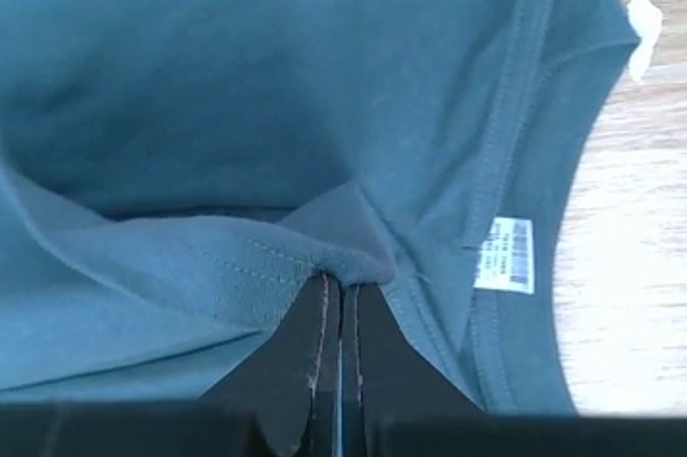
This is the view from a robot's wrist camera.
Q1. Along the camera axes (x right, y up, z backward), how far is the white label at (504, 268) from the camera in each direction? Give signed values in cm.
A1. (5.3, -2.3, -26.9)

